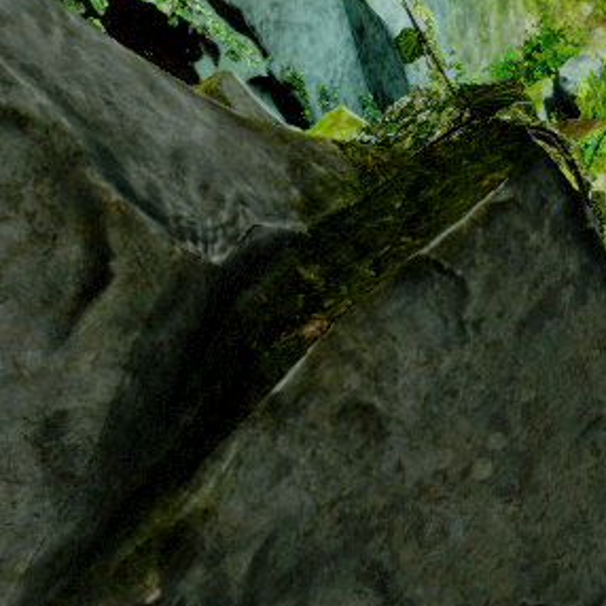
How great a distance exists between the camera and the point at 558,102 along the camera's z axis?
32.7 feet

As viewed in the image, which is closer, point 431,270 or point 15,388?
point 15,388

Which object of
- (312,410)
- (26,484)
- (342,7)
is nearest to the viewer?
(26,484)

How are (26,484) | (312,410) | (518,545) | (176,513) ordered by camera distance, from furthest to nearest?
(518,545) → (312,410) → (176,513) → (26,484)

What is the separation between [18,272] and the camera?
124 cm

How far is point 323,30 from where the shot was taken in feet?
43.9

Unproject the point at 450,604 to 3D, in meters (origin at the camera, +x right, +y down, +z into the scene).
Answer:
(0.40, 0.82, 1.70)

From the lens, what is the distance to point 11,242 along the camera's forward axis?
49.2 inches

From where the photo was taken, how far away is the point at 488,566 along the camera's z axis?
5.80ft

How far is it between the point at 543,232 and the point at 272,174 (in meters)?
0.75

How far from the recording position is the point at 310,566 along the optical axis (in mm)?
1467

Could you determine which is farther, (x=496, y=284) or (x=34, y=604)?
(x=496, y=284)

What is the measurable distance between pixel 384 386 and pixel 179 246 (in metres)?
0.55

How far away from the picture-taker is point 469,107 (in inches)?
104

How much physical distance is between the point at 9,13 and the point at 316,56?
42.0 feet

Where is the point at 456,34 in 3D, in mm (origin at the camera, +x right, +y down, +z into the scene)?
(2955, -4871, 13478)

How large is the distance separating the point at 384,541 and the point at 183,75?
14.6m

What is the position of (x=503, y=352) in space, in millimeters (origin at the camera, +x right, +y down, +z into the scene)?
(528, 136, 1732)

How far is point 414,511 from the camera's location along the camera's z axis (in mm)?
1621

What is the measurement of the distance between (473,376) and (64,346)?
96 centimetres

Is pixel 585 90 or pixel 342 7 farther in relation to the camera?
pixel 342 7

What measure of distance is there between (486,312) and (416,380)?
10.5 inches

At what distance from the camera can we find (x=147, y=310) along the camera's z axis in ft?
4.41
